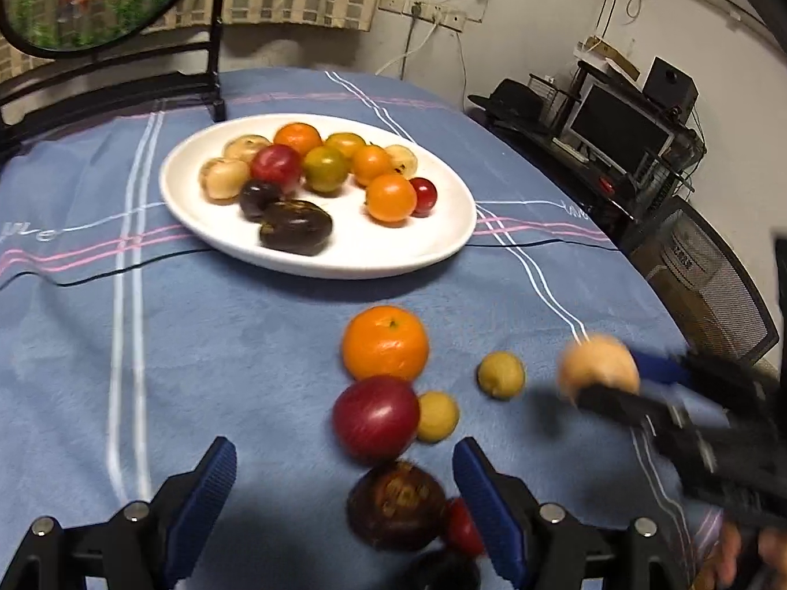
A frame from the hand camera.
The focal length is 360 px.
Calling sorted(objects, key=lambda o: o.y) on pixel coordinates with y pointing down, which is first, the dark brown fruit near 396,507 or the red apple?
the red apple
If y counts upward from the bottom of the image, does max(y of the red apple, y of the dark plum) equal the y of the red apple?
yes
